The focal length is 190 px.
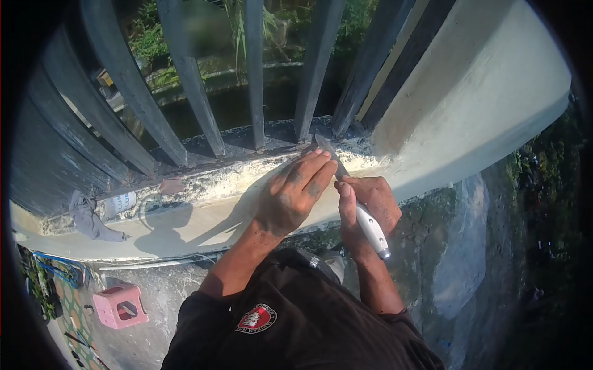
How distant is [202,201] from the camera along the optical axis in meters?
0.275

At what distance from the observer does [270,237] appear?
271mm

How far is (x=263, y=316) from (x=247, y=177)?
8.60 inches

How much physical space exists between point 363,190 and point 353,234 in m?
0.060

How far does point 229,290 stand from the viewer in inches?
11.65

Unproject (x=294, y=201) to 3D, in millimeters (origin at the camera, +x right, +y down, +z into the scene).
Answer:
(-8, 15, 219)

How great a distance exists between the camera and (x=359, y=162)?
1.039 ft

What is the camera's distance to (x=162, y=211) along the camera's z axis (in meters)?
0.258

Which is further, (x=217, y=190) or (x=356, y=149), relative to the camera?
(x=356, y=149)

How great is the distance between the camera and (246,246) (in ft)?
0.923

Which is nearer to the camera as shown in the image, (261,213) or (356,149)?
(261,213)

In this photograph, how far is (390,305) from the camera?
0.974ft

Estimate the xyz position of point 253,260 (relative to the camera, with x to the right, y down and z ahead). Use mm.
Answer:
(-77, 115, 282)

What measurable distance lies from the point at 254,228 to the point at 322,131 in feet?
0.631

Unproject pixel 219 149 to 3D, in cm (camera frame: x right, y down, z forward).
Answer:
(-11.5, -5.4, 24.6)

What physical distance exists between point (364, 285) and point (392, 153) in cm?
24.6

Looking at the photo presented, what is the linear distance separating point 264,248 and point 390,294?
10.14 inches

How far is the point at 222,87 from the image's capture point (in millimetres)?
1227

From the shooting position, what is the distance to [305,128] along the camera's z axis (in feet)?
0.864

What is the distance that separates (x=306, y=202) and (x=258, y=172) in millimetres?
115
